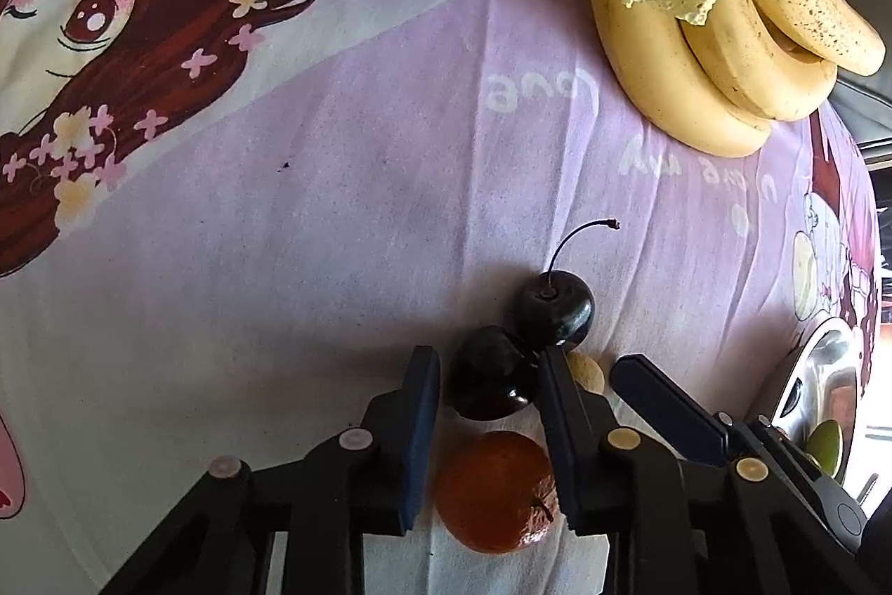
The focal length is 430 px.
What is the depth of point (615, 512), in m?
0.07
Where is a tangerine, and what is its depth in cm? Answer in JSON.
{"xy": [493, 493], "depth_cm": 10.7}
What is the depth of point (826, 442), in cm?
23.4
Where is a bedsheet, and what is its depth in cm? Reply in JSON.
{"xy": [239, 151], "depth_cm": 10.6}
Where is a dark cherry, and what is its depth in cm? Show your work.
Position in the image: (493, 373)
Endpoints: (457, 411), (522, 346)
Size in pixels = √((522 - 457)² + (411 - 346)²) = 92 px
Actual size ≈ 2.8 cm
Distance from the camera = focal length × actual size / size in pixels = 430 × 2.8 / 92 = 13.1 cm
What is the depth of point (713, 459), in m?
0.13
